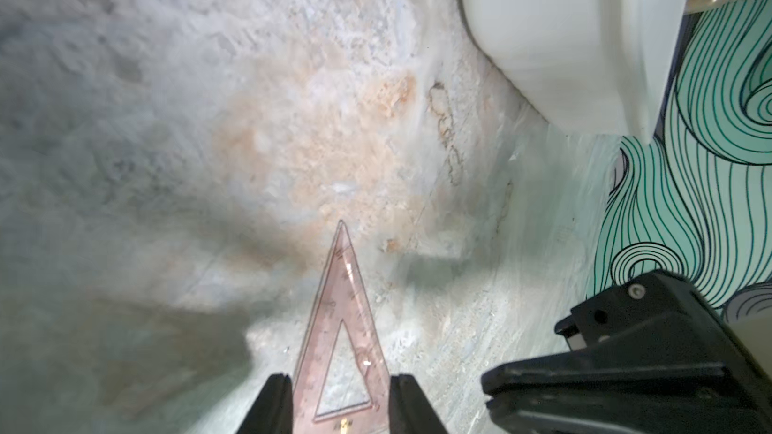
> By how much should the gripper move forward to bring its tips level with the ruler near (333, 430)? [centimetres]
1.9 centimetres
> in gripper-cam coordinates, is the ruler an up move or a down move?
down
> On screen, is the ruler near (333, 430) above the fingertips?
no
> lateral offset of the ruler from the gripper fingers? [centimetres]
left by 0.3 centimetres
